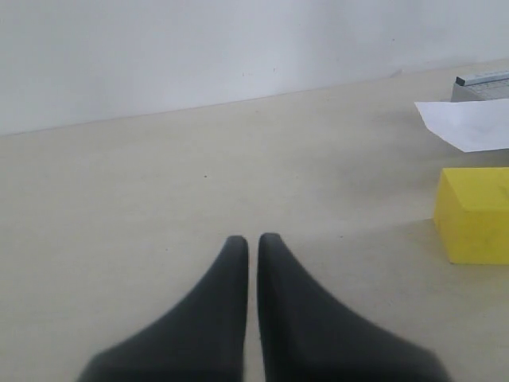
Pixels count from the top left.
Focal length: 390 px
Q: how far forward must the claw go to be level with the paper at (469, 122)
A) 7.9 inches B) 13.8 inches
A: B
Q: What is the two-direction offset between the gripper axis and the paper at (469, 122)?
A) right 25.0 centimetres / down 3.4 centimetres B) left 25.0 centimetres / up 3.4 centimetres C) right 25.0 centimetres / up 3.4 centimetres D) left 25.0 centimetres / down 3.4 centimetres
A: A
